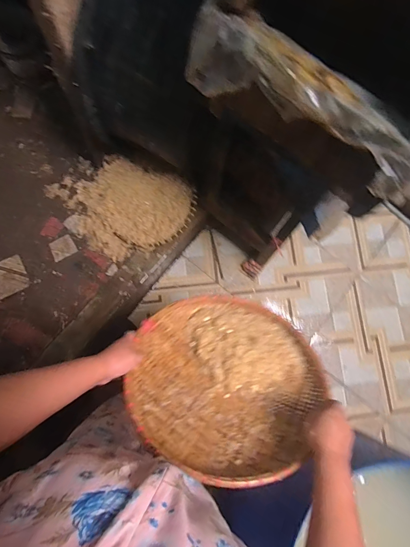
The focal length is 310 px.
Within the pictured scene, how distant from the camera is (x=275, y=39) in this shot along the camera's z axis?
43.5 cm

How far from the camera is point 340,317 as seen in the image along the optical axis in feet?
4.17

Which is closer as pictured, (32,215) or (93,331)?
(93,331)

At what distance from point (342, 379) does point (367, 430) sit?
21.6 centimetres

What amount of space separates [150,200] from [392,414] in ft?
4.05

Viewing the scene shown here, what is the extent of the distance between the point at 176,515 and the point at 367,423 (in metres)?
1.20

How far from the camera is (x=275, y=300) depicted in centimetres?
128.0

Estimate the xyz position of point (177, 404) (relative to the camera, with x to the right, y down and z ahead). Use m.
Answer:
(-0.049, 0.232, 0.552)

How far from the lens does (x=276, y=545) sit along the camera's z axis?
58.1 cm

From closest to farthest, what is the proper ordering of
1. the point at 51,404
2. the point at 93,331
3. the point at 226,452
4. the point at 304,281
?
the point at 51,404 < the point at 226,452 < the point at 93,331 < the point at 304,281

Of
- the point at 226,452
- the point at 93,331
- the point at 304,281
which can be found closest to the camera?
the point at 226,452

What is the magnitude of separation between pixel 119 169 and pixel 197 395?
88.9cm

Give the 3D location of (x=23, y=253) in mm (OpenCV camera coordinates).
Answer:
(-671, -72, 1152)

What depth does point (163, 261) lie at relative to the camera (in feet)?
3.80

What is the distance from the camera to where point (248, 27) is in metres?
0.44

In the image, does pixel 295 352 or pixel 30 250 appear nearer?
pixel 295 352

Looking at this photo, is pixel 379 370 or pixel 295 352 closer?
pixel 295 352

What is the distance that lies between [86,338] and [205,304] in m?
0.56

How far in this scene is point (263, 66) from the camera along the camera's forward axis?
0.45 meters

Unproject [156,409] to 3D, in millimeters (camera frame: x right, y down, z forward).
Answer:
(-82, 230, 527)

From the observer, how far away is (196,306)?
0.69 meters

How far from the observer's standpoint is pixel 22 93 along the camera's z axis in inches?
49.86

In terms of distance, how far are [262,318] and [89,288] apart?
0.71 metres
